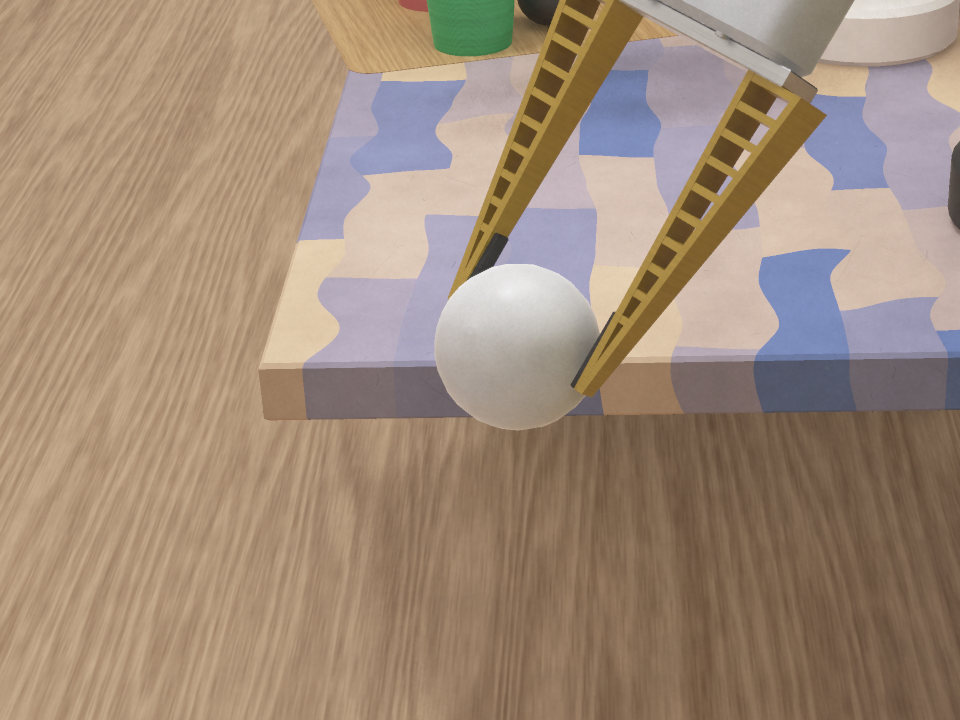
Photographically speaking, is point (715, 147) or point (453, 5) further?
point (453, 5)

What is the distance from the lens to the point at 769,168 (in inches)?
24.56

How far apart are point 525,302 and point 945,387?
291 mm

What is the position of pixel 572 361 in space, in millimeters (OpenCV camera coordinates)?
(30, 0, 643)

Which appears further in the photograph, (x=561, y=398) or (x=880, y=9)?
(x=880, y=9)

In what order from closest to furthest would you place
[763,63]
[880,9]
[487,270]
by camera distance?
[763,63]
[487,270]
[880,9]

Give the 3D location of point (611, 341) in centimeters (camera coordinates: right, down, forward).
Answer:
(4.3, -0.6, 64.1)

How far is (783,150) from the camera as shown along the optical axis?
2.041ft

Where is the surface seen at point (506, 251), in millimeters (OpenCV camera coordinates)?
(13, -53, 961)

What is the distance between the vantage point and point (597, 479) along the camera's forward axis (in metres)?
2.029

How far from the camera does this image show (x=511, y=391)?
2.102 feet

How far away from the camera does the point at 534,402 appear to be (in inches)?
25.34

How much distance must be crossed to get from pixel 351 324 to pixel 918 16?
0.445m

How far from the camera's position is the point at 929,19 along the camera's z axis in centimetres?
115.4

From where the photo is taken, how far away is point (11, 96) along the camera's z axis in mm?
3111

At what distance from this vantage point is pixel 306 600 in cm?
186.2

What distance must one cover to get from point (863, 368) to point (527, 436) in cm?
126.4

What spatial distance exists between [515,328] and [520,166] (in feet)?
0.215

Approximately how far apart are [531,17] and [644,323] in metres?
0.639

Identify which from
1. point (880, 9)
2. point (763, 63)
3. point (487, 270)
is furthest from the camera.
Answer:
point (880, 9)

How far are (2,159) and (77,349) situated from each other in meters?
0.650

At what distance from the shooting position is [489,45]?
47.56 inches
